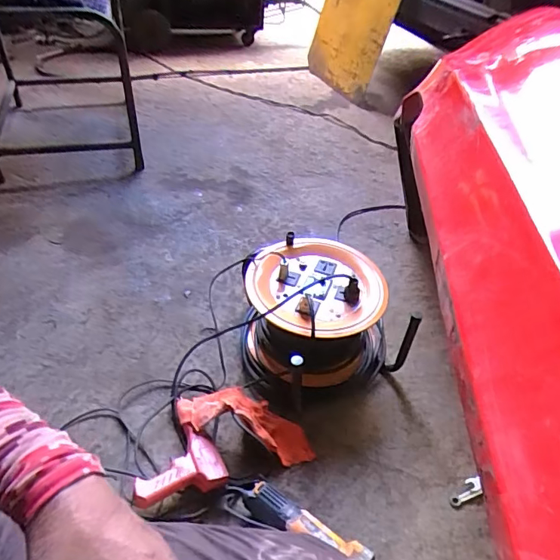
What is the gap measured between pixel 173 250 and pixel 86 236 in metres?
0.28

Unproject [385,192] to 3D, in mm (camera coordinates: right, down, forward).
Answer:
(367, -304, 1655)

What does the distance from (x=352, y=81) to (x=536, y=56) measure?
1424 mm

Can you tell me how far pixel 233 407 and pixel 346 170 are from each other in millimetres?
1172

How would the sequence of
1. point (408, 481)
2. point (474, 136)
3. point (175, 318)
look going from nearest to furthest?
point (474, 136)
point (408, 481)
point (175, 318)

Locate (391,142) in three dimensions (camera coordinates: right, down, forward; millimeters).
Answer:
(458, -567, 1955)

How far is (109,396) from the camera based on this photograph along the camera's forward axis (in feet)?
3.20

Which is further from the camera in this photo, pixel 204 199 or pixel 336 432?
pixel 204 199

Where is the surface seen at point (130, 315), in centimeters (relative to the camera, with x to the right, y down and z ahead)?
(-36.3, 8.5, 115.1)

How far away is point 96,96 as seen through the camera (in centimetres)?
233.9

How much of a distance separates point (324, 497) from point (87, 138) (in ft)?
5.42

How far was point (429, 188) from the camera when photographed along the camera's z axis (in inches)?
25.48

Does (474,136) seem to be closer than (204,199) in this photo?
Yes

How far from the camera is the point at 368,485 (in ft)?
2.82

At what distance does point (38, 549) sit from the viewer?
0.897 ft

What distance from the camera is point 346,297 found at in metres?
0.96

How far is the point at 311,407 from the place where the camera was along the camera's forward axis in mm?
958

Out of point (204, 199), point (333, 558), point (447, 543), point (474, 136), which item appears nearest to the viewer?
point (333, 558)

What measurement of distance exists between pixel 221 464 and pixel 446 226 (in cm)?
55.2

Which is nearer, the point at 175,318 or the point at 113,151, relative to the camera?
the point at 175,318

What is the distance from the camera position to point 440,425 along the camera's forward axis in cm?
95.6

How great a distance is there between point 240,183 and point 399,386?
3.221 feet

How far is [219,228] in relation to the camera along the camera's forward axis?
144.0 cm
